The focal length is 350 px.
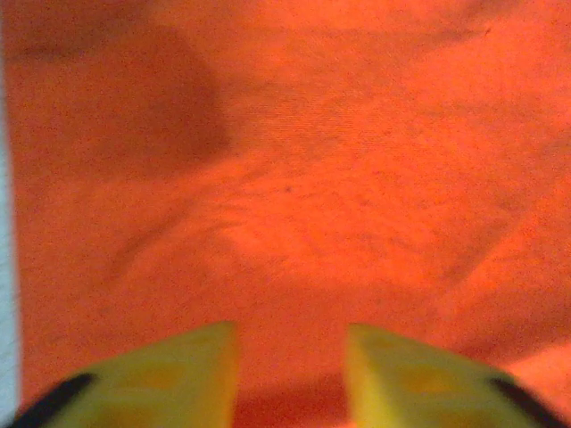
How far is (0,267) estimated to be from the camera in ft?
0.578

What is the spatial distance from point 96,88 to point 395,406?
0.188 meters

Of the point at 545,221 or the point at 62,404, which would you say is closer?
the point at 62,404

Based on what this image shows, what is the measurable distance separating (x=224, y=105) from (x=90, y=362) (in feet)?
0.501

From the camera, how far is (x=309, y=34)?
0.179 meters

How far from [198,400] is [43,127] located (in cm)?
17.2

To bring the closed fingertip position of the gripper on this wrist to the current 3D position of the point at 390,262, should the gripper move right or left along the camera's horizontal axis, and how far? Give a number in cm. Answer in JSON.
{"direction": "right", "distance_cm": 5.6}

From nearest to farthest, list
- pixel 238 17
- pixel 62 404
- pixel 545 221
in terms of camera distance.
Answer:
1. pixel 62 404
2. pixel 238 17
3. pixel 545 221

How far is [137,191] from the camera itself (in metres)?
0.179

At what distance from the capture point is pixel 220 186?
182mm

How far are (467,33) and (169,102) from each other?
0.536 ft

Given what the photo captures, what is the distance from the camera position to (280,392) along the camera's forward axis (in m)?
0.190

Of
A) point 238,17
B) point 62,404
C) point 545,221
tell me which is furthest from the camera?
point 545,221

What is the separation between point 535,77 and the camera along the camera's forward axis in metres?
0.190

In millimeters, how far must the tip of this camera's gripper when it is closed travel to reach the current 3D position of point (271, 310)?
97

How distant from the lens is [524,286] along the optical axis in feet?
0.649

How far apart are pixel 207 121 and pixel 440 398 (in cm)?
15.8

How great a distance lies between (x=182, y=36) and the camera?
0.573 feet

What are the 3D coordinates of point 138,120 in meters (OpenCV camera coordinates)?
(-0.075, -0.047, 0.176)

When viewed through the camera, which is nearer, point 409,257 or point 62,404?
point 62,404

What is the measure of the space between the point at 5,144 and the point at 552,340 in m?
0.318

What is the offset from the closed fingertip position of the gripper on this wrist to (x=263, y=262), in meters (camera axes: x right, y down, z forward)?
(-0.013, -0.008, 0.093)

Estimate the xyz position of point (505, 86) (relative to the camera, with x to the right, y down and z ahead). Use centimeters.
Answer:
(12.1, -7.0, 18.9)

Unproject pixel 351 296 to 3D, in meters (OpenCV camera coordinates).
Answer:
(0.036, 0.045, 0.190)

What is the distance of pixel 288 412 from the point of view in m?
0.191

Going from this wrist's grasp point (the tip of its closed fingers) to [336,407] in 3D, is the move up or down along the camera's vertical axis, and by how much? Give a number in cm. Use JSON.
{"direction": "down", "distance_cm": 7.4}
